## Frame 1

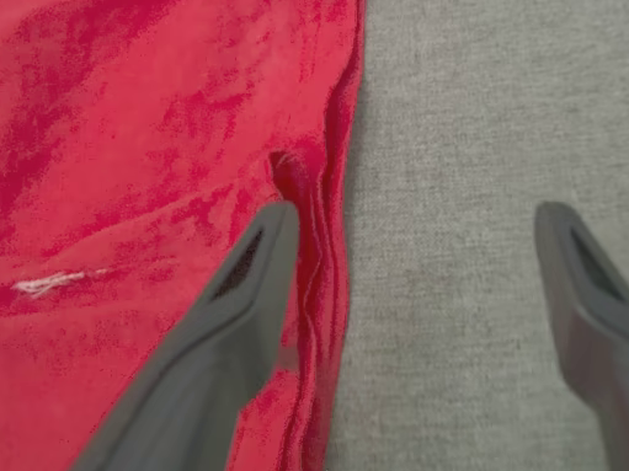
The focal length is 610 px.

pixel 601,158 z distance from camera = 6.2 in.
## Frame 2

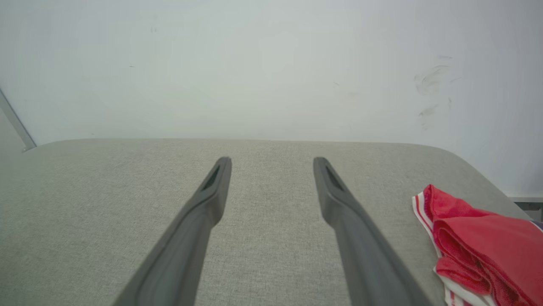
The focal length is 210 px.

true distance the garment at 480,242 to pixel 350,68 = 18.3 in.
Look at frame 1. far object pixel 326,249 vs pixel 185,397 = Pixel 326,249.
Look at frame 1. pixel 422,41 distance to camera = 7.5 in.
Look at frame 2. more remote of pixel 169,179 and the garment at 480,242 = Pixel 169,179.
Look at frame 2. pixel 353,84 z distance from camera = 22.1 in.
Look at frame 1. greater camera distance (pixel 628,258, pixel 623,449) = Pixel 628,258.
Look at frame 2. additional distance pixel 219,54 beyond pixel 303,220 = 11.6 in.
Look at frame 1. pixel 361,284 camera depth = 6.4 in.
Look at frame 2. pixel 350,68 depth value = 21.4 in.
